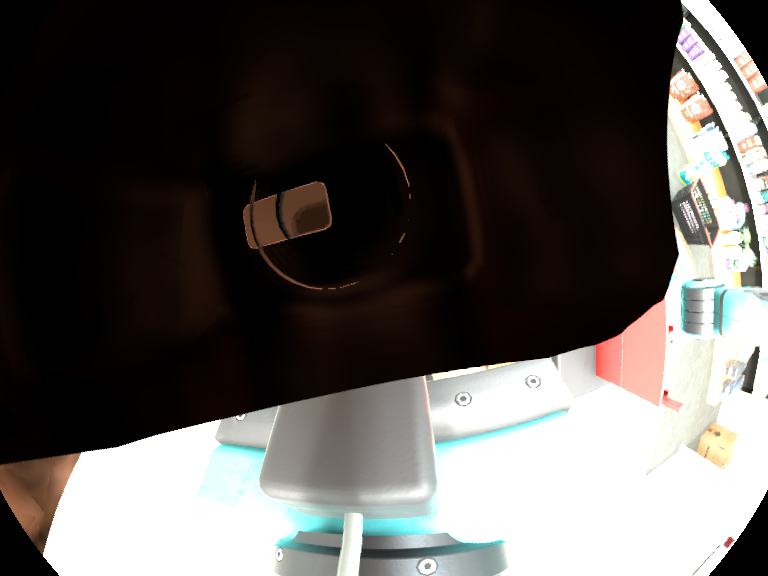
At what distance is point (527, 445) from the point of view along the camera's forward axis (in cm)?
4.7

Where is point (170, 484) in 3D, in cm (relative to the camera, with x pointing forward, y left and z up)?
(8.7, 12.8, -11.8)

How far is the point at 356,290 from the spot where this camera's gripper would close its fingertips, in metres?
0.10

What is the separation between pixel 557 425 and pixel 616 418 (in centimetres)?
31.7

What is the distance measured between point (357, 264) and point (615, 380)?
0.25 metres

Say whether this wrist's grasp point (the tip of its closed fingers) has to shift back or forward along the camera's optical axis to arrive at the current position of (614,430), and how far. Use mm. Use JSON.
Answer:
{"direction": "forward", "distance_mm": 43}

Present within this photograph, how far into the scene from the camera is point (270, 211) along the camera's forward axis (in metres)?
0.06

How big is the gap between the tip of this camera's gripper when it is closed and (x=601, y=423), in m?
0.31

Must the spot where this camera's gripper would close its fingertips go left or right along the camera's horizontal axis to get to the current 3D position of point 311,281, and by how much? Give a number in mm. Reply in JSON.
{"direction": "left", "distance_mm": 19}

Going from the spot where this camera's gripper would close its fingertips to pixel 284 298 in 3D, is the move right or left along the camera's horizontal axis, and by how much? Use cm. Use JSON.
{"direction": "left", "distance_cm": 2.7}

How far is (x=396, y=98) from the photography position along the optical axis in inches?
1.61

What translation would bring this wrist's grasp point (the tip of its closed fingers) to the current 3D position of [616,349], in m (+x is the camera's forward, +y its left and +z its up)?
(0.001, -0.201, -0.049)

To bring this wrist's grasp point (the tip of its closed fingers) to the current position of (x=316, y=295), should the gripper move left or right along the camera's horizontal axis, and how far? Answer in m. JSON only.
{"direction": "left", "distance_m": 0.018}

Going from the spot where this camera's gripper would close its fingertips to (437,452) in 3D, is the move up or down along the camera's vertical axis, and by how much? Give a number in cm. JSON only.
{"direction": "down", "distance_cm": 3.4}

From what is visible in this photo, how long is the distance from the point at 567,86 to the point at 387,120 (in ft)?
0.14

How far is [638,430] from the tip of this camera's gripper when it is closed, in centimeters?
39.7

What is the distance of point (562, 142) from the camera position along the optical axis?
1.8cm

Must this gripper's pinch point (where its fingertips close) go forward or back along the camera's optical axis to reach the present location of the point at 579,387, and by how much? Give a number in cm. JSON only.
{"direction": "forward", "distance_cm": 3.6}

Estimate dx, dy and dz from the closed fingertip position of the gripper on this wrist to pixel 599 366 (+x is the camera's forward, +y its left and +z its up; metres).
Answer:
(0.027, -0.209, -0.072)

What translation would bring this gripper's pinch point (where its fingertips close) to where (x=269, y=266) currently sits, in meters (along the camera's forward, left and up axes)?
(-0.096, 0.031, 0.010)
